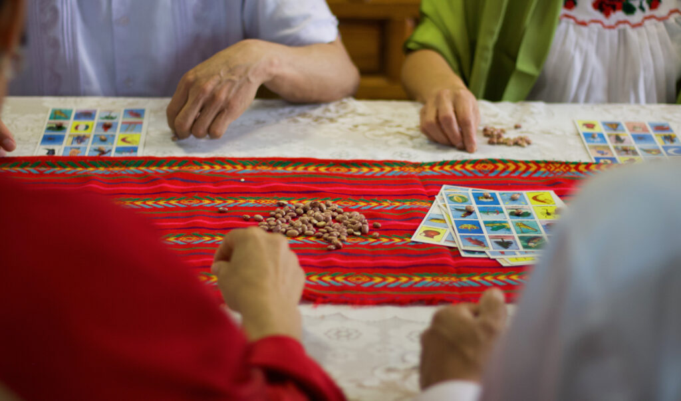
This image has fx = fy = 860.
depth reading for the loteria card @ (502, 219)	102 centimetres.
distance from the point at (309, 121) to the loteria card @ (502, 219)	38 centimetres.
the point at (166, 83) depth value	142 centimetres.
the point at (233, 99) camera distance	121 centimetres.
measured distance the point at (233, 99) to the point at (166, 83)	26 centimetres.
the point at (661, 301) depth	56 centimetres.
